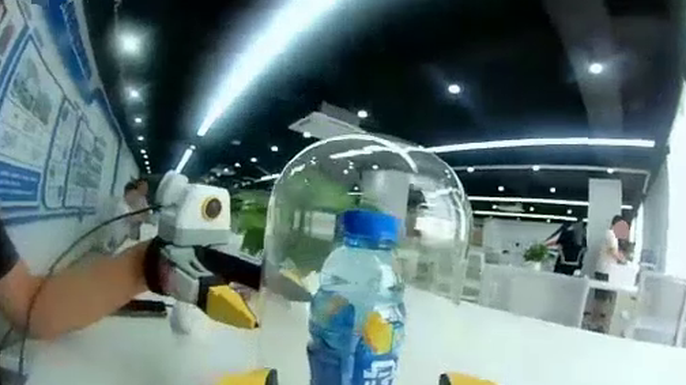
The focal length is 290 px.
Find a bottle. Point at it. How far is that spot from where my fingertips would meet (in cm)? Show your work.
Where the fingertips would meet: at (384, 353), depth ~ 12.8 cm
Bottle: at (355, 312), depth ~ 18.1 cm
Forward = object depth - fingertip depth = 18.1 - 12.8 = 5.3 cm
Right of the fingertips ~ -1.4 cm
Down from the fingertips ~ -0.6 cm
Straight-line distance = sqrt(forward**2 + right**2 + down**2) = sqrt(5.3**2 + (-1.4)**2 + (-0.6)**2) = 5.5 cm
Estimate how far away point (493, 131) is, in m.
3.497
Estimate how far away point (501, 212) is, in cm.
512.4
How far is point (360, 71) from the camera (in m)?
2.869
